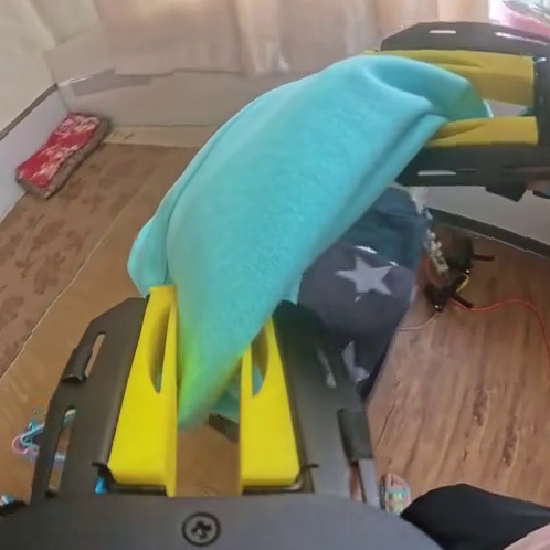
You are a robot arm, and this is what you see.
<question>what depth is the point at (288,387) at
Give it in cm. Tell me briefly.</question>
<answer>The point at (288,387) sits 8.0 cm from the camera.</answer>
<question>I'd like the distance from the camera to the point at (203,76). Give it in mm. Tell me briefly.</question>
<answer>Relative to the camera, the point at (203,76) sits at a depth of 1118 mm.</answer>
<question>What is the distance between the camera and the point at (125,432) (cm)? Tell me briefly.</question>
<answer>From where the picture was taken, the point at (125,432) is about 6.1 cm away.</answer>
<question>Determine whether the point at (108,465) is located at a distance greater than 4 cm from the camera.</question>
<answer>yes</answer>
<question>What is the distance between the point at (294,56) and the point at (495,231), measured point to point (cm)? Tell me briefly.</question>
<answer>Taking depth into account, the point at (294,56) and the point at (495,231) are 121.7 cm apart.</answer>
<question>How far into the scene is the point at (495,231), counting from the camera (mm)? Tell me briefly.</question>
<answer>The range from the camera to the point at (495,231) is 1363 mm.</answer>
